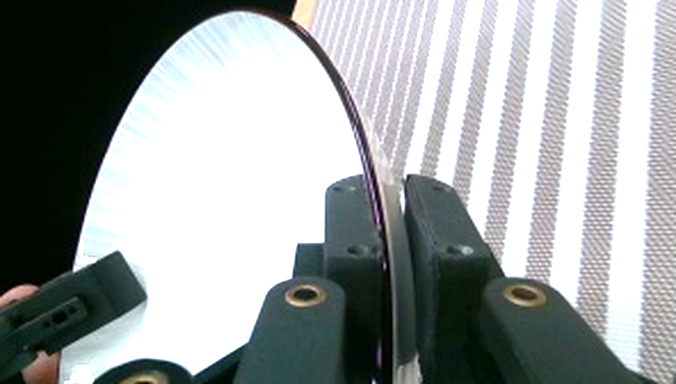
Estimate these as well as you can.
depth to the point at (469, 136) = 0.256 m.
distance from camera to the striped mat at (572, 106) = 0.219 m.
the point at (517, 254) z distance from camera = 0.213 m.
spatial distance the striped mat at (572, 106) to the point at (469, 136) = 0.053 m.
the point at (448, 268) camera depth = 0.076 m.
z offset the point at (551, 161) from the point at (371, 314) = 0.140 m.
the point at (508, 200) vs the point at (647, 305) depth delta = 0.056 m.
